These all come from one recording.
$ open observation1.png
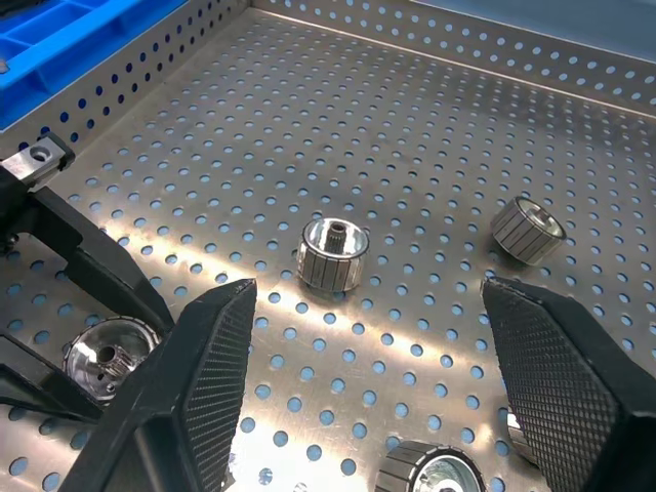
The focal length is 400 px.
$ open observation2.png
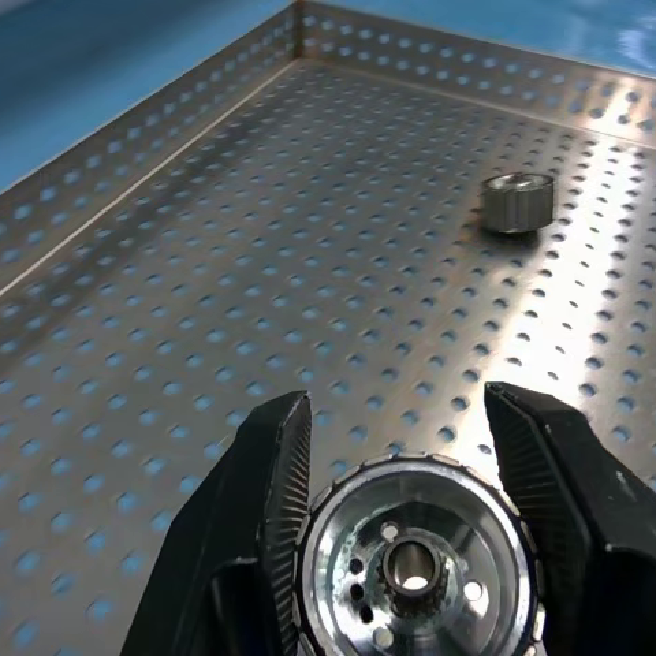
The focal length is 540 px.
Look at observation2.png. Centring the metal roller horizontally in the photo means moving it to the left.
